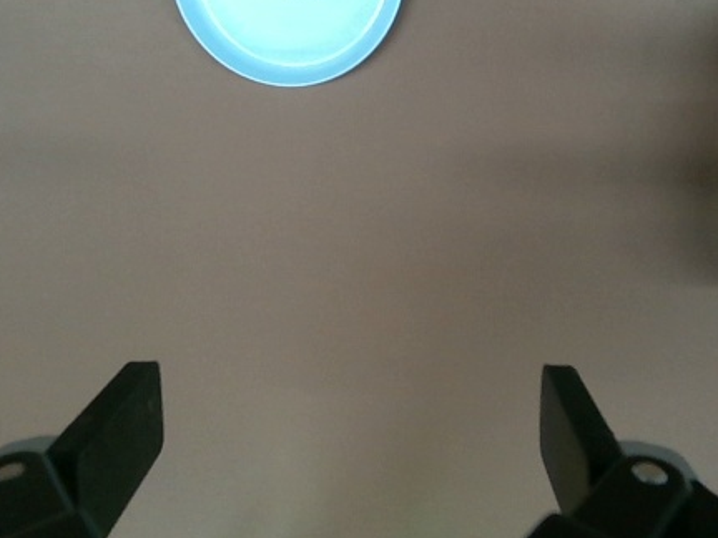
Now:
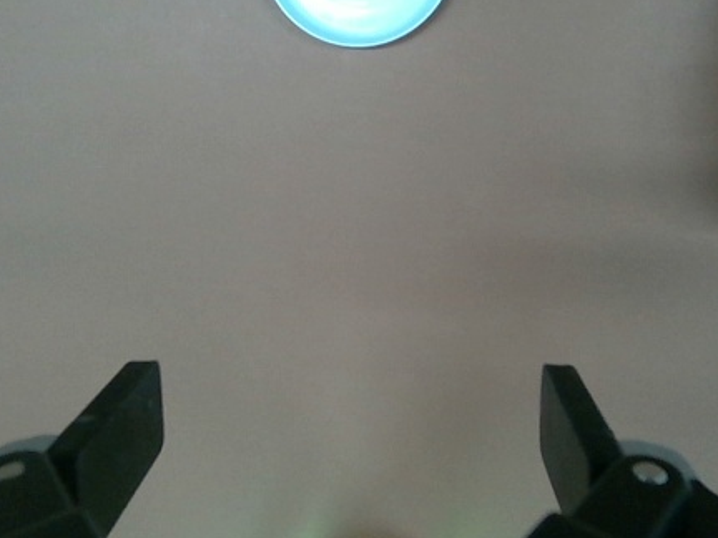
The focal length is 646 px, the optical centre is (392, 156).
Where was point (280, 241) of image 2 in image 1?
[214, 294]
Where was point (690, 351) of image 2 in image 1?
[662, 407]
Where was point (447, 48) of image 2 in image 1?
[396, 85]
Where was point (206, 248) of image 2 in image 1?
[133, 301]
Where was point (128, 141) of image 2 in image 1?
[37, 187]
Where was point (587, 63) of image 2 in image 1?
[558, 103]
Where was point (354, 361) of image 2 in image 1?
[301, 415]
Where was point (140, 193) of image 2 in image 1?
[55, 242]
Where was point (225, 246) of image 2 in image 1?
[153, 299]
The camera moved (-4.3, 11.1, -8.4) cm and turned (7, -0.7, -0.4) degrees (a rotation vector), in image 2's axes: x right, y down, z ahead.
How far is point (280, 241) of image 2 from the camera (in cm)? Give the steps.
Match in image 1: (214, 294)
Lens distortion: small
Corrected for the turn = (214, 294) rotated by (-7, 0.7, 0.4) degrees = (215, 377)
Shift in y = 377 - 241 = 136 px
Pixels from centre = 377 - 156 = 221 px
Depth = (focal length · move down - pixels from centre · move ahead) / shift = (646 · 11.1 - 221 · (-8.4)) / 136 = (7170.6 - (-1856.4)) / 136 = 9027 / 136 = 66.4 cm
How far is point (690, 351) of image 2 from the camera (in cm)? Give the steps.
Match in image 1: (662, 407)
Lens distortion: small
Corrected for the turn = (662, 407) rotated by (-7, 0.7, 0.4) degrees = (685, 507)
Shift in y = 507 - 351 = 156 px
Pixels from centre = 507 - 156 = 351 px
Depth = (focal length · move down - pixels from centre · move ahead) / shift = (646 · 11.1 - 351 · (-8.4)) / 156 = (7170.6 - (-2948.4)) / 156 = 10119 / 156 = 64.9 cm
